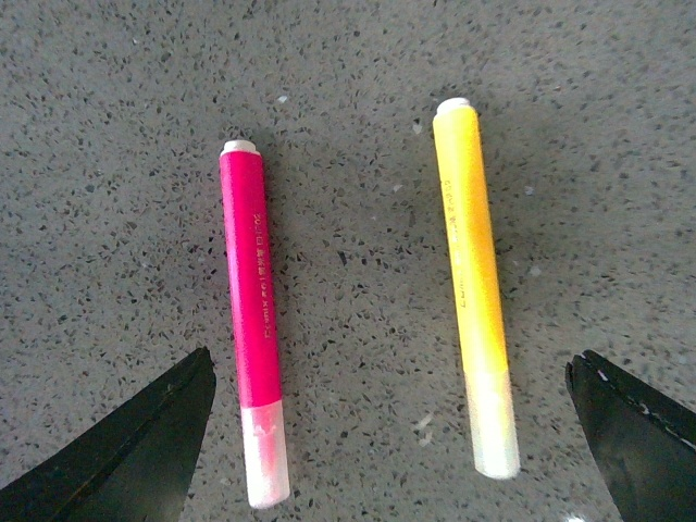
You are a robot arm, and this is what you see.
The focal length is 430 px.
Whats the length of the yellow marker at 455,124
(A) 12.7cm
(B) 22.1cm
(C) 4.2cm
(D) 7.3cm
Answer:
(A)
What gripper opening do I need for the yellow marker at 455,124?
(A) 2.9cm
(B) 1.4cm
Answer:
(B)
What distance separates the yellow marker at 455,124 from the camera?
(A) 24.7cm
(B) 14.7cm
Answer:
(B)
